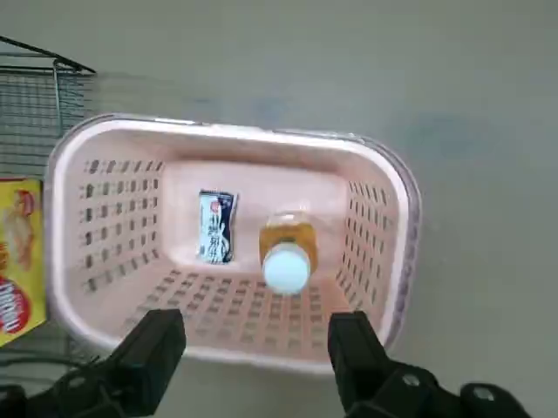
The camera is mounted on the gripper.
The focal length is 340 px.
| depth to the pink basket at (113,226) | 34.3 centimeters |
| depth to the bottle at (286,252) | 27.7 centimeters |
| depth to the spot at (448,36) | 39.6 centimeters |
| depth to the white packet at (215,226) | 41.8 centimeters |
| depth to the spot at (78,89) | 42.8 centimeters |
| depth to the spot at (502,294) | 43.7 centimeters |
